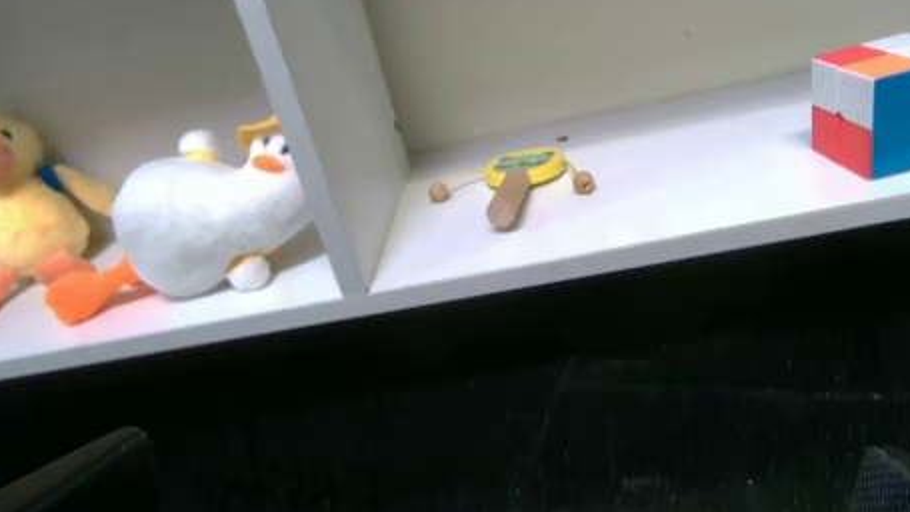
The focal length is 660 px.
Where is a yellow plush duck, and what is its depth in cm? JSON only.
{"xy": [9, 207], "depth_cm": 42.3}
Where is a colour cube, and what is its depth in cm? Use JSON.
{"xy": [897, 103], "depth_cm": 28.9}
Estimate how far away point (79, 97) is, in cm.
45.5
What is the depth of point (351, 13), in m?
0.40
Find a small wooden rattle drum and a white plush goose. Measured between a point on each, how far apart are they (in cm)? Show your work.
Small wooden rattle drum: pixel (517, 183), depth: about 37.7 cm
White plush goose: pixel (205, 223), depth: about 33.8 cm
Difference across the image: about 16.6 cm
Depth difference = 37.7 - 33.8 = 3.9 cm
Straight-line distance = sqrt(difference across the image^2 + depth difference^2) = sqrt(16.6^2 + 3.9^2) = 17.1 cm
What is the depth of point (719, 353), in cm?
35.9
